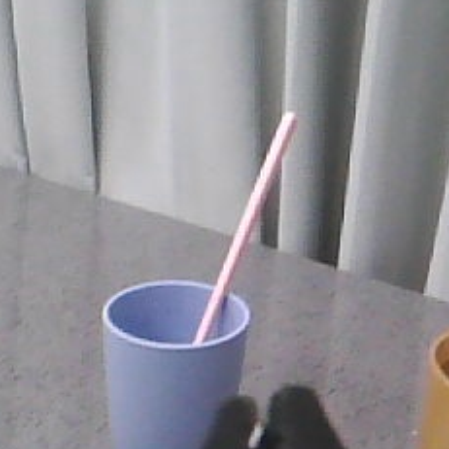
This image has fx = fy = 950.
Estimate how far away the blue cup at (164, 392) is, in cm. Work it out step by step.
Real size ≈ 6.8 cm
Edges: (107, 392), (236, 392)
Size in the image = 236 - 107 = 129 px
Depth = focal length * real size / size in the image = 950 * 6.8 / 129 = 50.1 cm
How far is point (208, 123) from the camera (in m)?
0.879
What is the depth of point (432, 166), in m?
0.828
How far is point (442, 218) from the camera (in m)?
0.794
